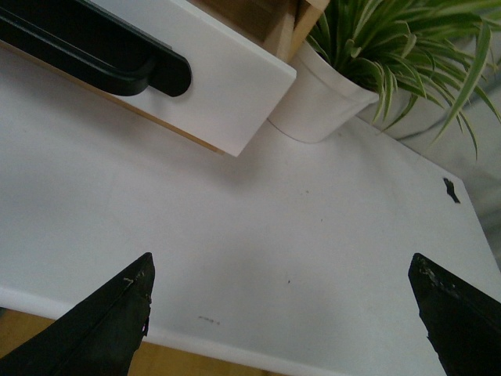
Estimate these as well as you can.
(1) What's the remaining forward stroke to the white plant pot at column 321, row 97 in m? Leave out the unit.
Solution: 0.341
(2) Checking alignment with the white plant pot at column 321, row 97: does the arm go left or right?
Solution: right
